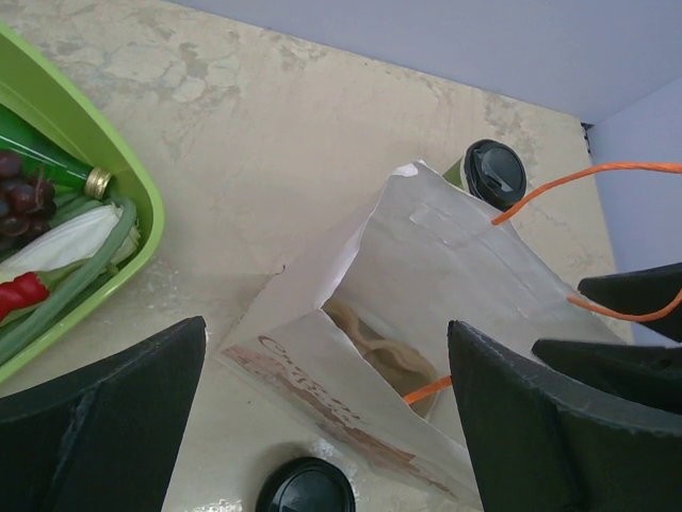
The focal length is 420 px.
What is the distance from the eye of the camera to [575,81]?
27.43 inches

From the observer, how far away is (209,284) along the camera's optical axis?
42.5cm

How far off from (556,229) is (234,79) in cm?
54.2

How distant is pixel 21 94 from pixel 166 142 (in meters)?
0.13

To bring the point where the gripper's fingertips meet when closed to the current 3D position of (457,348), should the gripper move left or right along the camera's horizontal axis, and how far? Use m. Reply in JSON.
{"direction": "right", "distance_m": 0.044}

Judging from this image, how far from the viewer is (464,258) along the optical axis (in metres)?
0.29

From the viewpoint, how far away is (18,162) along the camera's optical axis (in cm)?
30.2

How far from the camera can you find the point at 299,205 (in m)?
0.49

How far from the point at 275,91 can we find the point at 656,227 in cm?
67.9

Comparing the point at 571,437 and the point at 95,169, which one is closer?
the point at 571,437

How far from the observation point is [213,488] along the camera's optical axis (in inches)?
14.94

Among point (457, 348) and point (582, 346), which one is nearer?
point (457, 348)

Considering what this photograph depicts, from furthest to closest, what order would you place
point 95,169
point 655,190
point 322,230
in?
point 655,190, point 322,230, point 95,169

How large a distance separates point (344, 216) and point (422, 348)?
0.624 feet

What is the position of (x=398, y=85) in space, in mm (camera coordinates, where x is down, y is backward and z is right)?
(-257, -613, 74)

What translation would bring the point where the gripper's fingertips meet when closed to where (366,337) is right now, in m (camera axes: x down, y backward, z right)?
(0.052, -0.261, 0.026)

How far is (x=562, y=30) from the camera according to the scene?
0.58m

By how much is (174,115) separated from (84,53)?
0.344 ft

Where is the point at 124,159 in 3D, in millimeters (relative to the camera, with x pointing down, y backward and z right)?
(-84, -345, -187)

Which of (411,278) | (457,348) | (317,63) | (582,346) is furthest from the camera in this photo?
(317,63)

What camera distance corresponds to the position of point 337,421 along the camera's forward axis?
326 mm

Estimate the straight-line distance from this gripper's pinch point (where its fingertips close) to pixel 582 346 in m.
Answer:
0.17

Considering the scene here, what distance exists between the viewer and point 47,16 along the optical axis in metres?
0.42

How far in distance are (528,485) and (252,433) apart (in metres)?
0.37

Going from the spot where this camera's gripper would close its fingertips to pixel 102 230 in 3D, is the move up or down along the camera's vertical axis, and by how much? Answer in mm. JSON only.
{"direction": "up", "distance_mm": 47}

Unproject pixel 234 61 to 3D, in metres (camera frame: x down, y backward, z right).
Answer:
(-0.242, -0.506, -0.138)

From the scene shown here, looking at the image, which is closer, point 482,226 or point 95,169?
point 482,226
